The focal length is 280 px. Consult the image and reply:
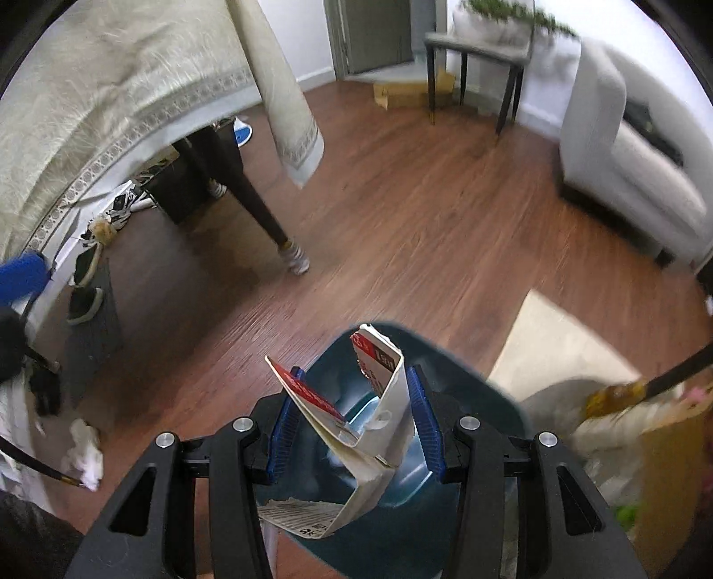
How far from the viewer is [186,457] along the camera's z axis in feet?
0.198

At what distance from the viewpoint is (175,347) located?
58.8cm

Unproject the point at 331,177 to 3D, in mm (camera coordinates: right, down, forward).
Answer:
(-82, -406, 839)

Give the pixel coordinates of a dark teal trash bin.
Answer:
[464,401]

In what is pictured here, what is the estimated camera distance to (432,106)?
0.932 meters

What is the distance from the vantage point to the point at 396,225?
0.703 meters

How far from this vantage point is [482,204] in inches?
28.42

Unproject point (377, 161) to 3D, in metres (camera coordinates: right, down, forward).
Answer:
(0.073, -0.486, 0.867)

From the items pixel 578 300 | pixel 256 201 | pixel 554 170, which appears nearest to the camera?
pixel 256 201

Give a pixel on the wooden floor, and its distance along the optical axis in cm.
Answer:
(401, 223), 70.5 cm

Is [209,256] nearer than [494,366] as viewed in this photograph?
No

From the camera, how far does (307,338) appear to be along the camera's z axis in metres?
0.569

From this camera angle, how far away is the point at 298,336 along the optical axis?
57.4 cm

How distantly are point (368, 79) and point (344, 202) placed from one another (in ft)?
4.797

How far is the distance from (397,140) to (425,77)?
45.70 inches

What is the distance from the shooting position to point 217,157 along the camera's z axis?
1.177 ft

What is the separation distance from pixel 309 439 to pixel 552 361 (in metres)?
0.518

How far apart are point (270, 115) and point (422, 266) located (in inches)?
18.42

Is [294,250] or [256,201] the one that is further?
[294,250]
